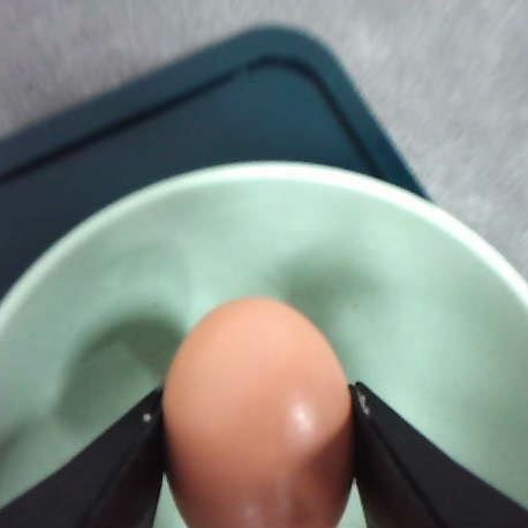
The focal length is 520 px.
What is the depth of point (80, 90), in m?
0.185
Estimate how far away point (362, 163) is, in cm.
18.7
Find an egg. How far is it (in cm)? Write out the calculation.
Pixel: (257, 398)
Opposite edges: (165, 425), (351, 425)
Size in the image = 351 - 165 = 186 px
True size ≈ 3.9 cm
Depth = focal length × true size / size in the image = 520 × 3.9 / 186 = 10.9 cm
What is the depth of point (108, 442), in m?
0.097
